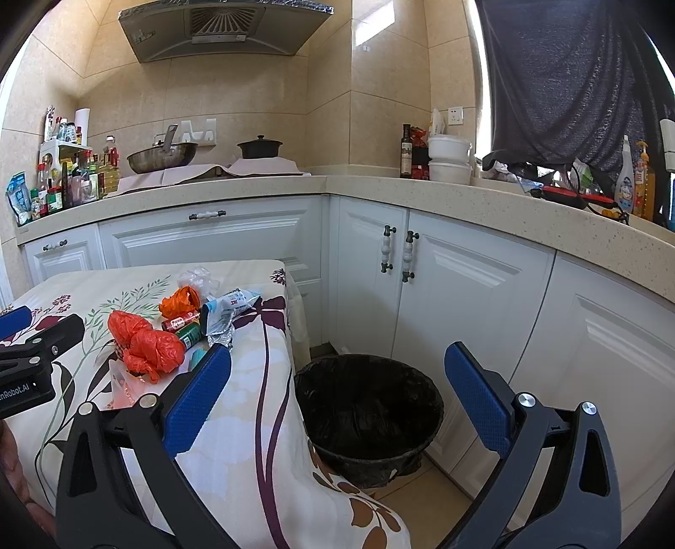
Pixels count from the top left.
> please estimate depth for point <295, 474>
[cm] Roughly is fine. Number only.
14
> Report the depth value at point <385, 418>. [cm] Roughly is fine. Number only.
50
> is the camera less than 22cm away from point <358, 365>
Nope.
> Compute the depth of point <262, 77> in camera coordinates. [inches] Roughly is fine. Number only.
42
